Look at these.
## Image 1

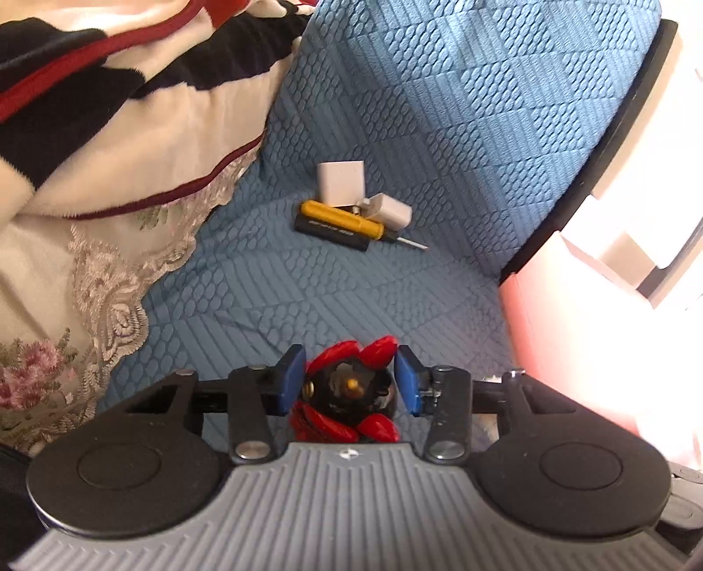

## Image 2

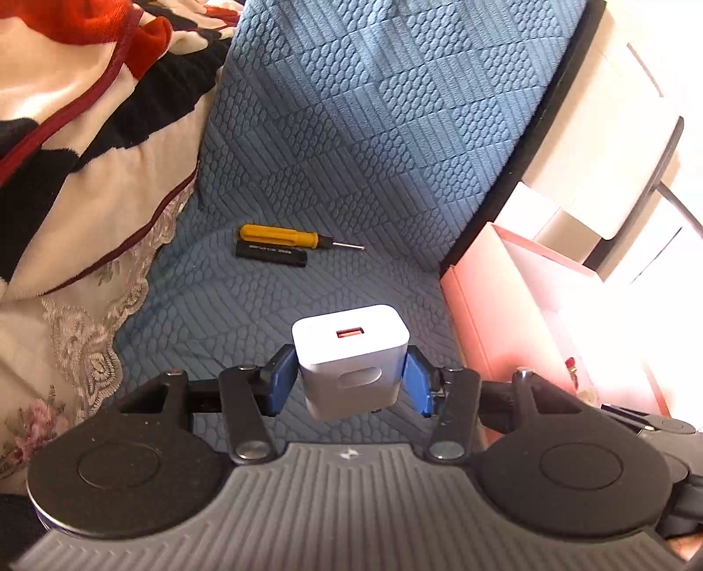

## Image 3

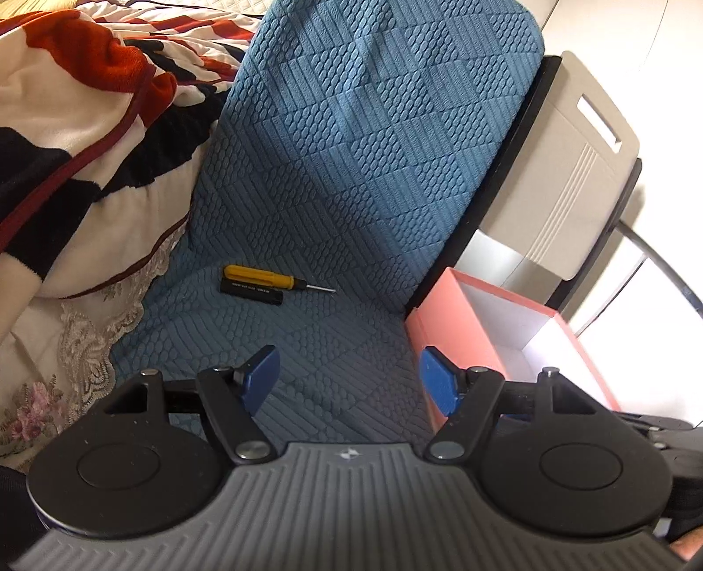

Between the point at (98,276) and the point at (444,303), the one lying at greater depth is the point at (444,303).
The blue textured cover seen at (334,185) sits 41.6 cm from the camera.
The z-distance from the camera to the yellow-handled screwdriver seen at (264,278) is 42.3 cm.
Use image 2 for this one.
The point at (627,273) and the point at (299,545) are 77.8 cm apart.
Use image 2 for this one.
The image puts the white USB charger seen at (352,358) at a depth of 12.3 cm.
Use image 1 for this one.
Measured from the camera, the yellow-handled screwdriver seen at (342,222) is 35.8 cm away.
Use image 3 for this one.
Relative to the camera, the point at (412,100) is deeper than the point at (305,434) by 7.9 cm.
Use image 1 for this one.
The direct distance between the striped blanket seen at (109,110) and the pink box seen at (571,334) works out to 40.3 cm.
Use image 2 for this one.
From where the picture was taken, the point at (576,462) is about 4.7 cm away.
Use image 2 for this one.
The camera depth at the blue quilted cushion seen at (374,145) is 35.9 cm.
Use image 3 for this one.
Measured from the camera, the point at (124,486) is 4.1 cm away.
